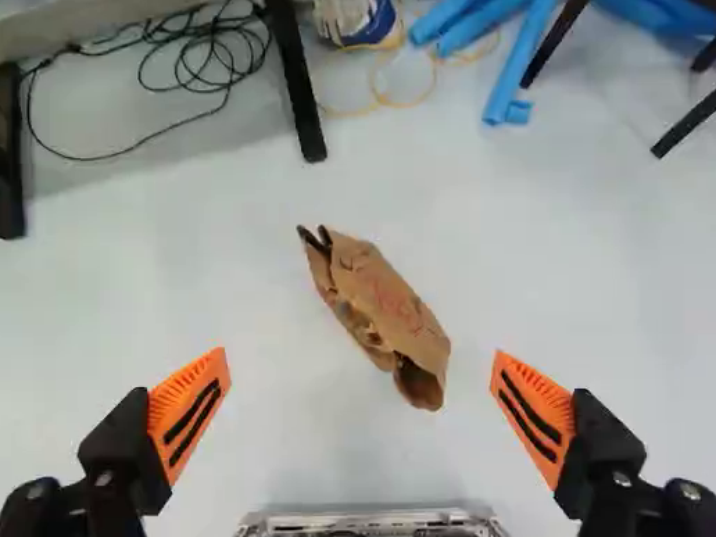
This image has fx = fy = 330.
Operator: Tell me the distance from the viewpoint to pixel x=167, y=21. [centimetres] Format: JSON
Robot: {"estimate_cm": 110.8}
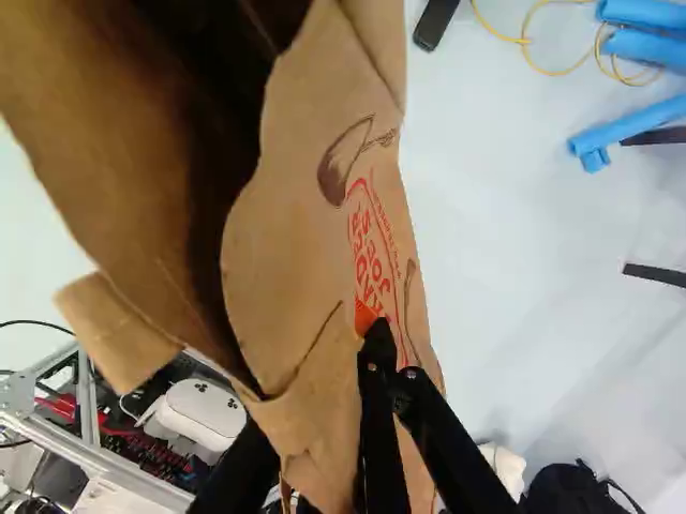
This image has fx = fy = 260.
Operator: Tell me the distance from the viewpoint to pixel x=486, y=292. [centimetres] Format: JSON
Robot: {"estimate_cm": 88.8}
